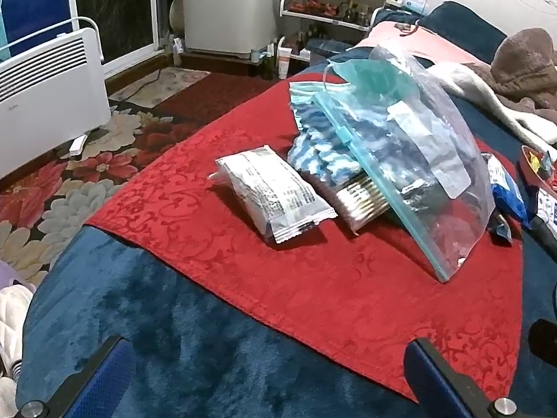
Does the small white packet at pixel (283,206) fit in 2 cm of space side to side?
(1) No
(2) Yes
1
In this image, which is closer: the brown blanket at pixel (516,78) or the small white packet at pixel (283,206)?
(1) the small white packet
(2) the brown blanket
1
In this picture, how far from the camera is the red cloth at pixel (356,299)?
(1) 36.3 cm
(2) 21.1 cm
(3) 12.3 cm
(4) 7.2 cm
2
